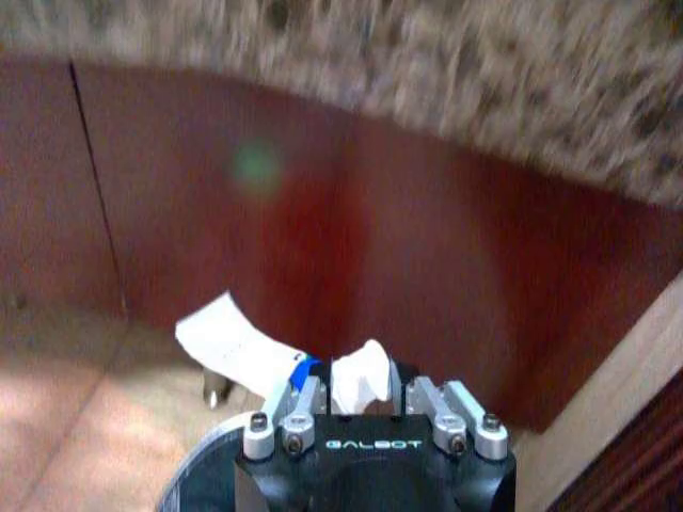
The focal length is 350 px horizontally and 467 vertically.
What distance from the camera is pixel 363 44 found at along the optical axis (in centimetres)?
31.6

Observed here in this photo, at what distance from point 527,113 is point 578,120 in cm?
4.7

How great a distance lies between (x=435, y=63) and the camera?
0.32m

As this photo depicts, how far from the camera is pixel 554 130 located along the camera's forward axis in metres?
0.33

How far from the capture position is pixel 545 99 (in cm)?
31.9

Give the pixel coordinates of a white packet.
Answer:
(240, 341)

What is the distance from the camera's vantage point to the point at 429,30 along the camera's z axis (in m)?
0.30

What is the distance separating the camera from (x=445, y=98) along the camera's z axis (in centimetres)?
33.1

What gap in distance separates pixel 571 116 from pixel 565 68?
0.04 m

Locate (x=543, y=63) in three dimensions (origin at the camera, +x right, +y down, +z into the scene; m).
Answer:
(0.176, -0.132, 0.305)

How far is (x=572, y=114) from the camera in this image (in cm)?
32.2

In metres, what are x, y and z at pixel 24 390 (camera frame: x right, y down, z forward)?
(-0.645, 0.194, 0.695)

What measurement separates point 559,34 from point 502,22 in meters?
0.05

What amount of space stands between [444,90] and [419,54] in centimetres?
3.5

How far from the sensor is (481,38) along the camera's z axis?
303mm
